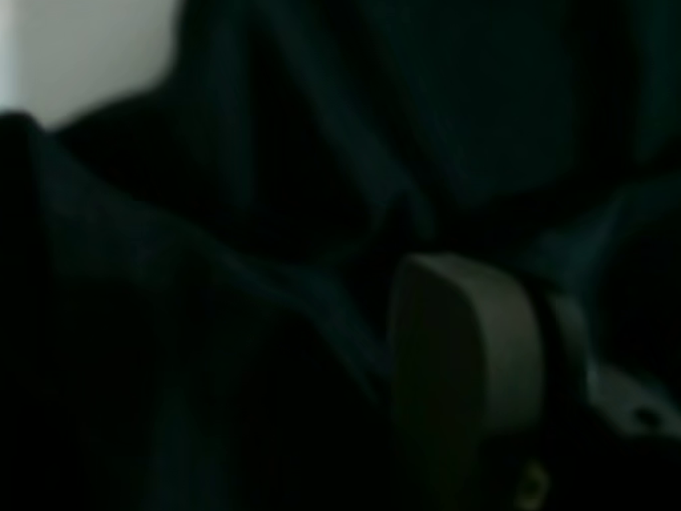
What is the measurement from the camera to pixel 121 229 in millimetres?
118

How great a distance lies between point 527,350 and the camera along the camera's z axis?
0.084 m

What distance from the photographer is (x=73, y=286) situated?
0.114 metres

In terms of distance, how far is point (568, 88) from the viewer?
0.188 meters

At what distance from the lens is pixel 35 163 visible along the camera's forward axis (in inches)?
4.53

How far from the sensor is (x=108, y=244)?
0.384 ft

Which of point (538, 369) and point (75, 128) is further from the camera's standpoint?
point (75, 128)

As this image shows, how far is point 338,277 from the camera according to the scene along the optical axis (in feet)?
0.477

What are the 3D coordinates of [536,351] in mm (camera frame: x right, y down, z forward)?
(22, 11, 85)

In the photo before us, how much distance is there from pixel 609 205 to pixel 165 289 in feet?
0.364

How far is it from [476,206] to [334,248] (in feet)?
0.128

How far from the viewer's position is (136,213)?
0.121m

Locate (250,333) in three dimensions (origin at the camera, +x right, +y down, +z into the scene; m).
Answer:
(-0.016, 0.013, 0.122)

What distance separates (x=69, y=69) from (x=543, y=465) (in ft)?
0.383

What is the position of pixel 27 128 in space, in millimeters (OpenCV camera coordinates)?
(-52, -21, 116)

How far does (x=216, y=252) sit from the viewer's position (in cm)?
12.2

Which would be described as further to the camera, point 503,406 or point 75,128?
point 75,128

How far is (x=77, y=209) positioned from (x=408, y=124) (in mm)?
79

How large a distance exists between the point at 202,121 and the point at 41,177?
0.043 meters

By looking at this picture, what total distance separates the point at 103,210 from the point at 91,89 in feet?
0.133
